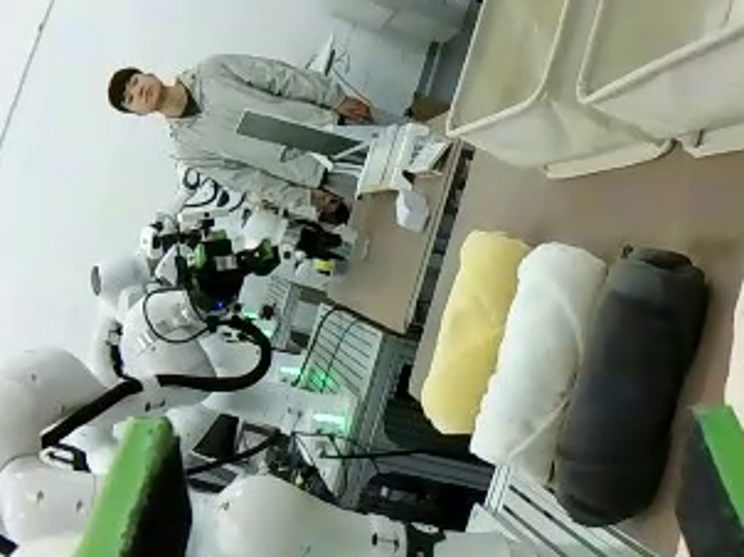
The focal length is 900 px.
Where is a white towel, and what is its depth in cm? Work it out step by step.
Position in the image: (523, 407)
Endpoints: (508, 464), (568, 248)
Size in the image = √((568 − 508)² + (464 − 248)²) = 224 px
True size ≈ 20.1 cm
Depth = focal length × true size / size in the image = 900 × 20.1 / 224 = 80.8 cm
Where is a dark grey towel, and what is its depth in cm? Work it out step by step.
Position in the image: (649, 321)
Endpoints: (592, 523), (667, 253)
Size in the image = √((667 − 592)² + (523 − 253)²) = 280 px
True size ≈ 20.9 cm
Depth = focal length × true size / size in the image = 900 × 20.9 / 280 = 67.2 cm
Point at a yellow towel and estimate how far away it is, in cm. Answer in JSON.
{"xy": [489, 255], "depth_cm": 98.3}
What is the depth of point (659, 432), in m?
0.630
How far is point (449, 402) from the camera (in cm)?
96.1
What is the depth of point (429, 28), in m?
4.781
